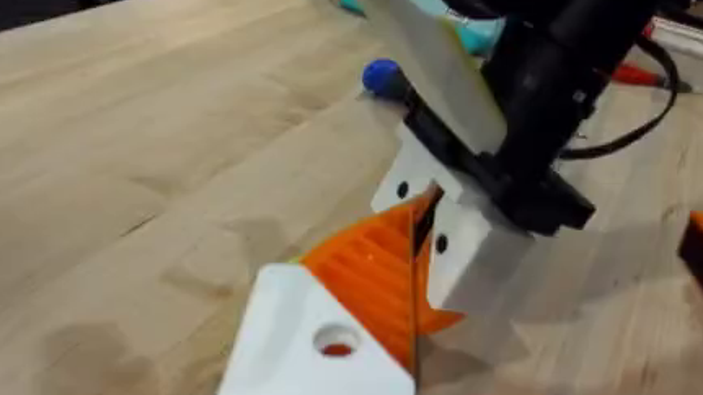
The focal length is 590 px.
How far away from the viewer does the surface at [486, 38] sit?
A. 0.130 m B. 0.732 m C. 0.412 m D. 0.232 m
B
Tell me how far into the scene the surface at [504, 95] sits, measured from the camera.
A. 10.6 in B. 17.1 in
A
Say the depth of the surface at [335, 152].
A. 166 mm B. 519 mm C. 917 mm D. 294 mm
B
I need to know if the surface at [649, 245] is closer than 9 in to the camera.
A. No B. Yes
A
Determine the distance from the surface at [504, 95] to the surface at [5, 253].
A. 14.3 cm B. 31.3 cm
B
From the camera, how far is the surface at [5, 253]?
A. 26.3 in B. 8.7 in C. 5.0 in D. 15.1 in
D
